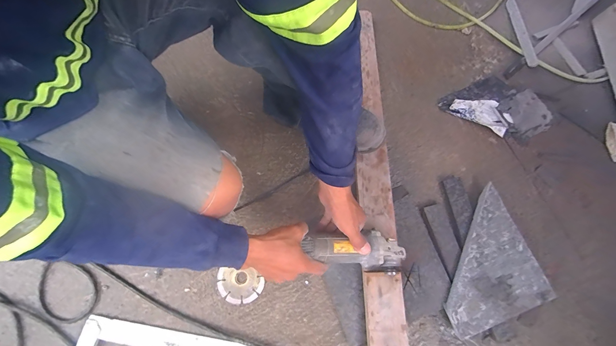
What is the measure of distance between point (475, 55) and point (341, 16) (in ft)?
2.330

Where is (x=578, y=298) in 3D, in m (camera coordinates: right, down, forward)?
(0.616, 0.287, 0.592)

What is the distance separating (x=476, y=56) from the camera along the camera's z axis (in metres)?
0.766

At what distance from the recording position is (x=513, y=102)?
0.698 metres

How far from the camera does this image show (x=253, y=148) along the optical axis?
674 mm

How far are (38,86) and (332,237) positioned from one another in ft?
1.496

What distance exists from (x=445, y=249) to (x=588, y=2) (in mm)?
897

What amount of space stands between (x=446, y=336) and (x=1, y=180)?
29.73 inches

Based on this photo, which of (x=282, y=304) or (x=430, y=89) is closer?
(x=282, y=304)

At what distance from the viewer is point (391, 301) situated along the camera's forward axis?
0.542 metres

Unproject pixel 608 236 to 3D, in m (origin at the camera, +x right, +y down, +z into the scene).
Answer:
(0.720, 0.152, 0.622)

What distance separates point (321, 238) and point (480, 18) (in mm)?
834

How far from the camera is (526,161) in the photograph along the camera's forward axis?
0.670 metres

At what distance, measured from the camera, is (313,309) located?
0.581 m

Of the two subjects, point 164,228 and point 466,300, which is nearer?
point 164,228

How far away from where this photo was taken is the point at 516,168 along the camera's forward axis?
66.7 centimetres

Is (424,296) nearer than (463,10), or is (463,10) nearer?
(424,296)

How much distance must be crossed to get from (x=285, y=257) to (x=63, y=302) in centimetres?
54.7

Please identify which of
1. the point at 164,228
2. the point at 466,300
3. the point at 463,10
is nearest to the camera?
the point at 164,228

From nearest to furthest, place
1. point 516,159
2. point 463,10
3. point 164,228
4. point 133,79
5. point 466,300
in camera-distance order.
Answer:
point 164,228
point 133,79
point 466,300
point 516,159
point 463,10

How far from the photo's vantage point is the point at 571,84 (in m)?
0.719

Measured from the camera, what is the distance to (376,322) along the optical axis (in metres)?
0.531

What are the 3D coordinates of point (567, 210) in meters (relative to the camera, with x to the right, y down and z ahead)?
(0.638, 0.093, 0.638)
